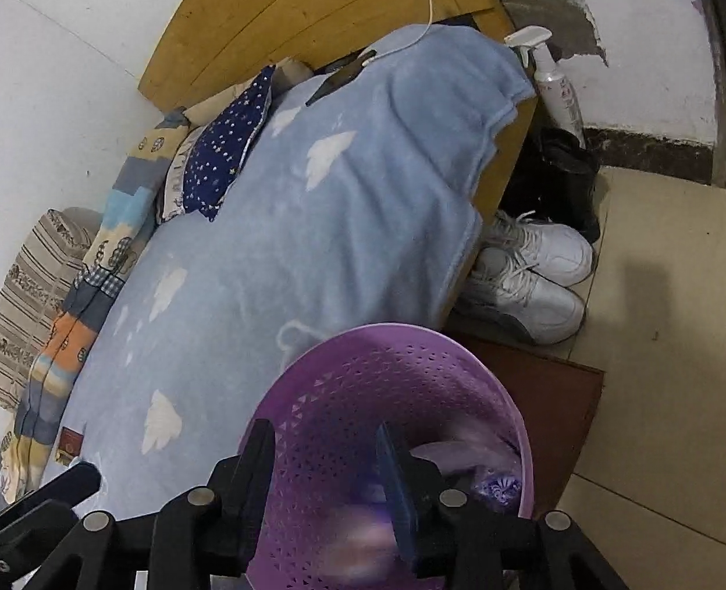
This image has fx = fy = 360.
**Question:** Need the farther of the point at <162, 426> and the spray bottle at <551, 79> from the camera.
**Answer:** the spray bottle at <551, 79>

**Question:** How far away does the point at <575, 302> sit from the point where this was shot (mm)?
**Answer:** approx. 471 millimetres

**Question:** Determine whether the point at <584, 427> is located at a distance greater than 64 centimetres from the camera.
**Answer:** nope

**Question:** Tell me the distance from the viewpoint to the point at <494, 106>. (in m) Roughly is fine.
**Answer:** approx. 0.38 metres

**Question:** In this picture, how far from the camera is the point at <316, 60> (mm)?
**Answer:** approx. 659 millimetres

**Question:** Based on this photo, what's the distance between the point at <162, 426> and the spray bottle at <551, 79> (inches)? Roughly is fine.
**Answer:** approx. 30 inches

